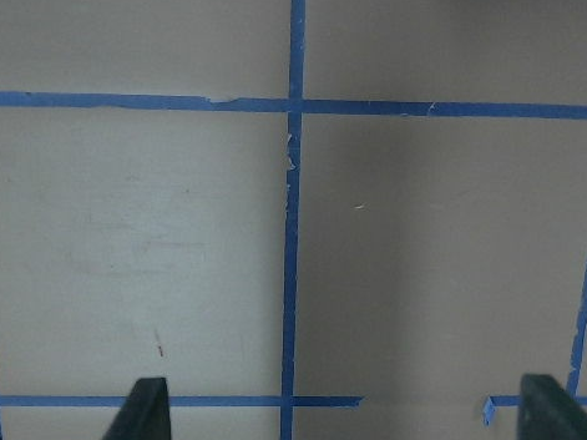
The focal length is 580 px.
What is the separation between the fingertips and the blue tape grid seen at (293,202)? In centimeters, please. Answer in JSON.
Answer: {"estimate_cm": 28.8}
